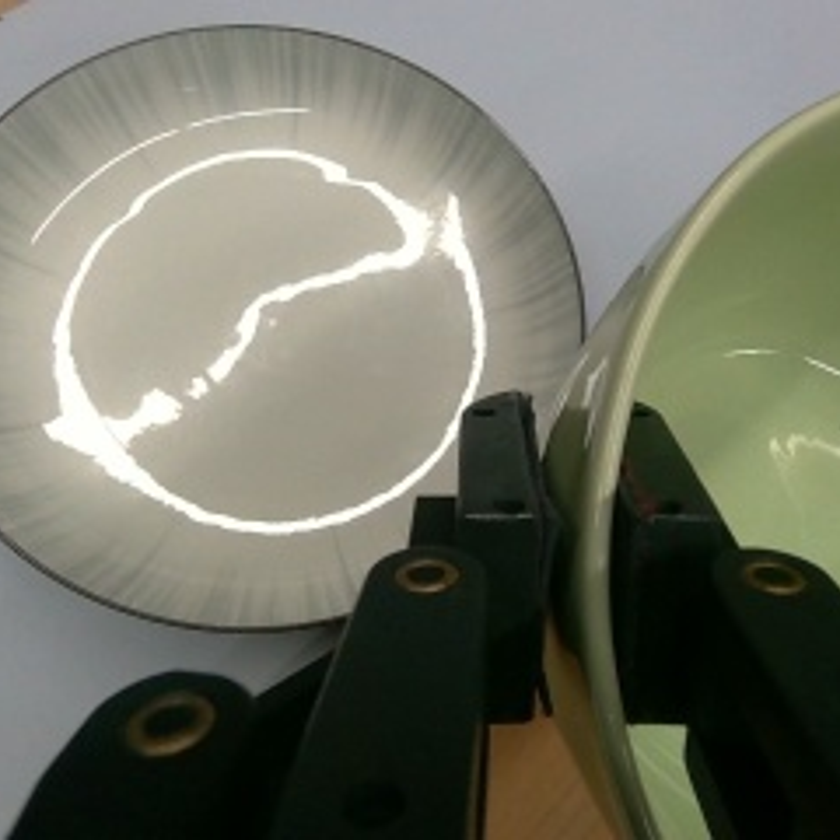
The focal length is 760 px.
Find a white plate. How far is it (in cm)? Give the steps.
Pixel: (246, 267)
Opposite edges: (6, 542), (440, 85)
Apparent size = √((440 − 6)² + (542 − 85)²) = 630 px
True size ≈ 18.0 cm
Distance = focal length × true size / apparent size = 760 × 18.0 / 630 = 21.7 cm
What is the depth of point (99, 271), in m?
0.225
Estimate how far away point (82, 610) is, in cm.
20.7
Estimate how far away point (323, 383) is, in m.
0.230
